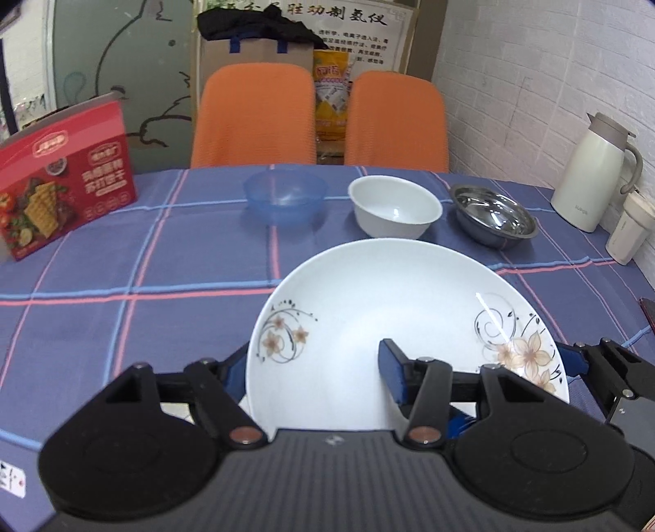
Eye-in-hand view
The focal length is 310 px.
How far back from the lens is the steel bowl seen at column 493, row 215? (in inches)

The steel bowl seen at column 493, row 215 sits about 16.5 in away.

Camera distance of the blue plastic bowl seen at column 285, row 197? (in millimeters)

About 403 mm.

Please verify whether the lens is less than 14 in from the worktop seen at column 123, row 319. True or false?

true

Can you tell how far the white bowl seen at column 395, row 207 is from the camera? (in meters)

About 0.400 m.

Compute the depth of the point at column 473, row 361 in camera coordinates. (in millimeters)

The point at column 473, row 361 sits about 156 mm away.

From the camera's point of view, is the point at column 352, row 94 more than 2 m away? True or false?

false

